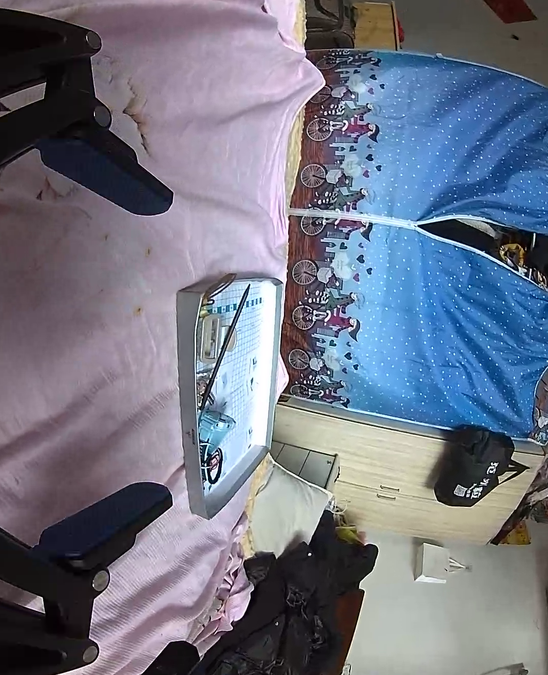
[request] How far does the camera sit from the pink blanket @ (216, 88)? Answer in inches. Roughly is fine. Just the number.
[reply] 11
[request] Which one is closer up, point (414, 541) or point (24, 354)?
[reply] point (24, 354)
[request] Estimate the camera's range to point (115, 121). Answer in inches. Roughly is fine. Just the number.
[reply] 7
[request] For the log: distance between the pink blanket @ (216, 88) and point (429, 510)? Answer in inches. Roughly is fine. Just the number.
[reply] 70
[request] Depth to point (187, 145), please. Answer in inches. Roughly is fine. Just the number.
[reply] 11
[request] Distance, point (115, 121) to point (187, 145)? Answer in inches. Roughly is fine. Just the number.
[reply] 4
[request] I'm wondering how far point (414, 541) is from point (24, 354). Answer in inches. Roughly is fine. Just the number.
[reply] 76
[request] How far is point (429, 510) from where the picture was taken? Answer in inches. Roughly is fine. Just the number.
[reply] 51
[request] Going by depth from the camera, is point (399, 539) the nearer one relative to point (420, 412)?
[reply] No.
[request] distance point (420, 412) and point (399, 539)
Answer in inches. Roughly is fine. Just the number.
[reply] 34
